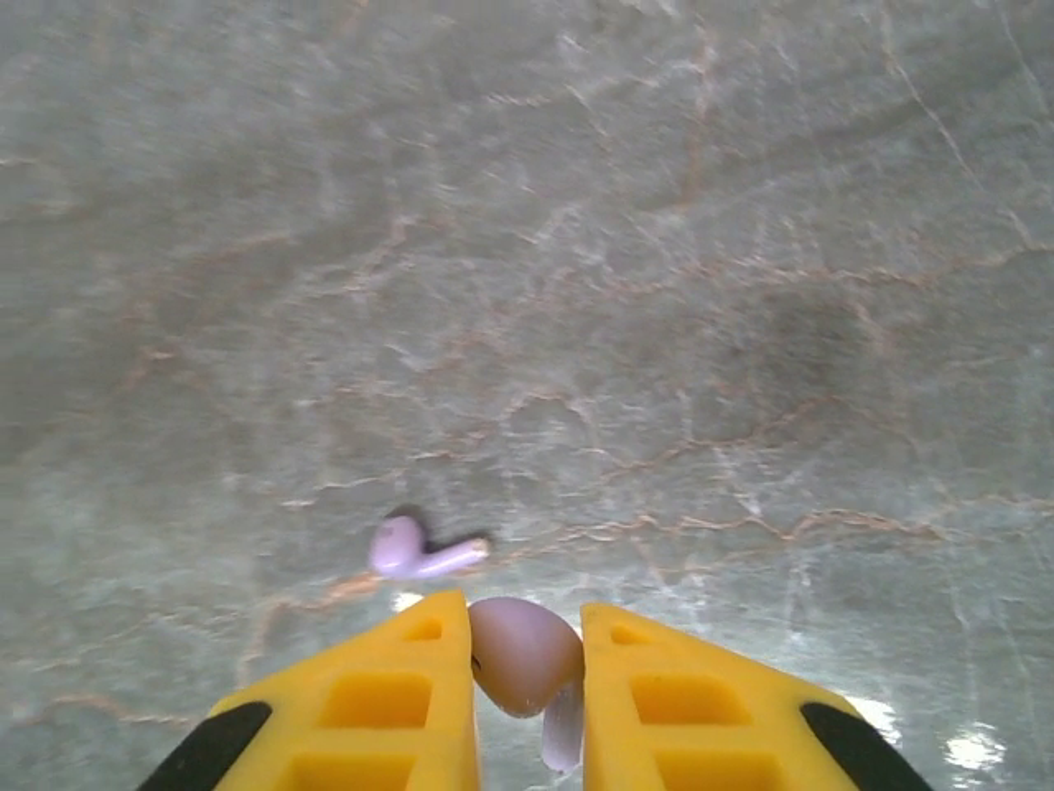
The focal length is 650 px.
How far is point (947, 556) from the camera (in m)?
0.137
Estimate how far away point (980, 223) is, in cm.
13.2
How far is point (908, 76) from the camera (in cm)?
13.5
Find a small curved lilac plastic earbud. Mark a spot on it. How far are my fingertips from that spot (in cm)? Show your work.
Where the fingertips would meet: pixel (536, 632), depth ~ 9.3 cm
Small curved lilac plastic earbud: pixel (397, 551), depth ~ 17.5 cm
Ahead = object depth - fingertip depth = 17.5 - 9.3 = 8.2 cm
Right of the fingertips ~ -3.7 cm
Down from the fingertips ~ 0.9 cm
Total distance = sqrt(ahead**2 + right**2 + down**2) = sqrt(8.2**2 + (-3.7)**2 + 0.9**2) = 9.0 cm
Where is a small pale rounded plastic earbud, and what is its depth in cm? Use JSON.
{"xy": [529, 658], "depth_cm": 8.4}
